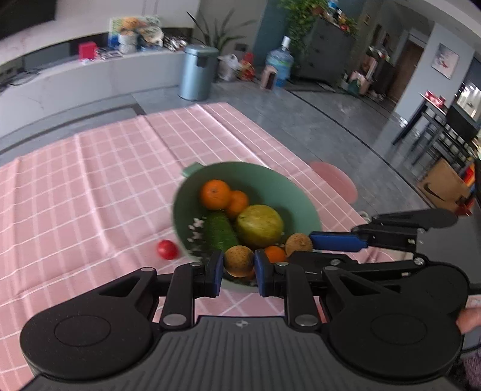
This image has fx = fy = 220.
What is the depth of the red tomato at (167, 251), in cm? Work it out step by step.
Physical size: about 2.9 cm
Opposite edges: (164, 239), (170, 260)
Size in the image = sqrt((170 - 164)^2 + (260 - 239)^2) = 22 px
Distance from the camera = focal length * physical size / size in the image = 220 * 2.9 / 22 = 29.0 cm
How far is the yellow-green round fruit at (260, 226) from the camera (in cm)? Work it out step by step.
Physical size: about 6.0 cm
Opposite edges: (253, 205), (267, 246)
Size in the image = sqrt((267 - 253)^2 + (246 - 205)^2) = 43 px
Distance from the camera = focal length * physical size / size in the image = 220 * 6.0 / 43 = 30.7 cm
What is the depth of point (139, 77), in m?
1.361
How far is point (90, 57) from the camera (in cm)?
107.1
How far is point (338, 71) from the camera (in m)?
2.751
